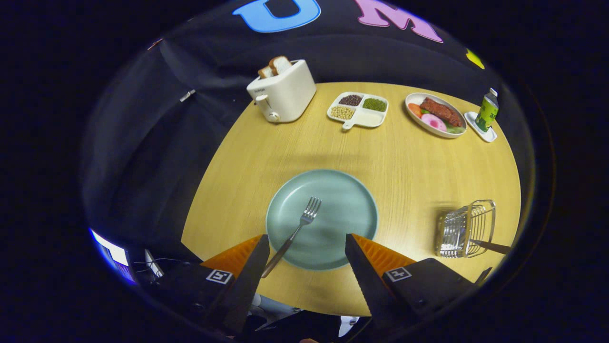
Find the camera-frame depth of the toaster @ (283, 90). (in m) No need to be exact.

Depth: 0.34 m.

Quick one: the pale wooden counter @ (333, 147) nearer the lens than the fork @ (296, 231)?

No.

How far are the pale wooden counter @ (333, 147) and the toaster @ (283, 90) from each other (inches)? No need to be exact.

Just about 8 in.

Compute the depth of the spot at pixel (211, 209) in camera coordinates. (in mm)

Roughly 377 mm.

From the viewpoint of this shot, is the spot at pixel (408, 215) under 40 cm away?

Yes.

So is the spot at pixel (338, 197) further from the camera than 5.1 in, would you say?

Yes.

